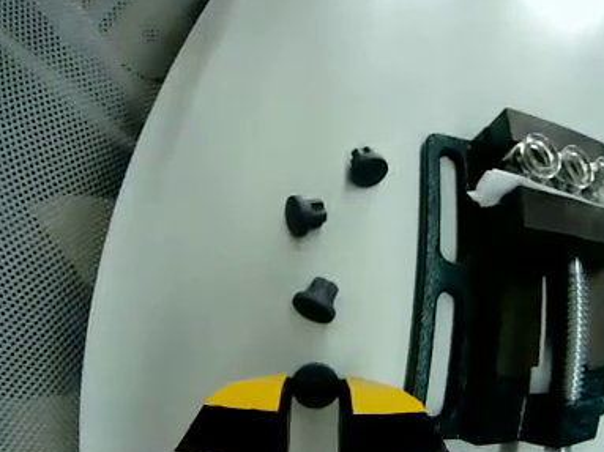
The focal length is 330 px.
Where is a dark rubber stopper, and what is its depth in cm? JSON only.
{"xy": [316, 301], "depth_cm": 12.7}
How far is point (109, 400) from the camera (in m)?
0.12
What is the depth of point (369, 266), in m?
0.15
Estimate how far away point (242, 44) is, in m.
0.19
